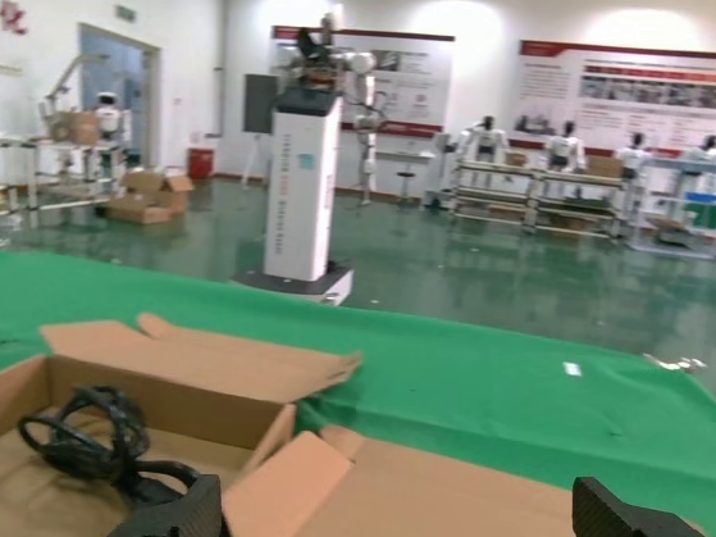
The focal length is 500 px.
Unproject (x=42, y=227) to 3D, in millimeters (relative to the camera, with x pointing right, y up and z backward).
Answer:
(-2680, 349, -4244)

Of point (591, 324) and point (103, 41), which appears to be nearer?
point (591, 324)

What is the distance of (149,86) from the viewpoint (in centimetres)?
636.6

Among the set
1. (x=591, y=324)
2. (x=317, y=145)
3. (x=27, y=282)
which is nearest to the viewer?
(x=27, y=282)

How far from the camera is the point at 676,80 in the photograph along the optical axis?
6.068 metres

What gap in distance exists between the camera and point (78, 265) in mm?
888

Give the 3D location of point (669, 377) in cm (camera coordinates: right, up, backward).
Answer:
(41.8, -14.6, -66.5)

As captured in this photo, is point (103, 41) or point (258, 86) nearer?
point (103, 41)

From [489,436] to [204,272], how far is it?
3.302 meters

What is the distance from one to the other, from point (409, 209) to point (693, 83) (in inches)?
146.97

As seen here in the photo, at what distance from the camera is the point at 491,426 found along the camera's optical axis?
51.2 cm

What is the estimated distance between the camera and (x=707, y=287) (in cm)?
440.5

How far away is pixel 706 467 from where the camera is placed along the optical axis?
1.561ft

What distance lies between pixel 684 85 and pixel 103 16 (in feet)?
22.484

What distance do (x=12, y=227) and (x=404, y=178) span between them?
14.632 ft

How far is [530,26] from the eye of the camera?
6286mm

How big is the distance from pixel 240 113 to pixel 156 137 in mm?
1251

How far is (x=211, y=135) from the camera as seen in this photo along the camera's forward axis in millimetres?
7323

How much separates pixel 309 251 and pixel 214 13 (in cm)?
591.8

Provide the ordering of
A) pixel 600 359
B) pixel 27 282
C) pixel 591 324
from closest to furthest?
pixel 600 359, pixel 27 282, pixel 591 324

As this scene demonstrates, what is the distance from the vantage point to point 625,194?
19.588 ft

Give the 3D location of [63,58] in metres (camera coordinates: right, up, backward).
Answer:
(-3.116, 2.223, -5.308)

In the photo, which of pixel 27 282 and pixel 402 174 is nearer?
pixel 27 282
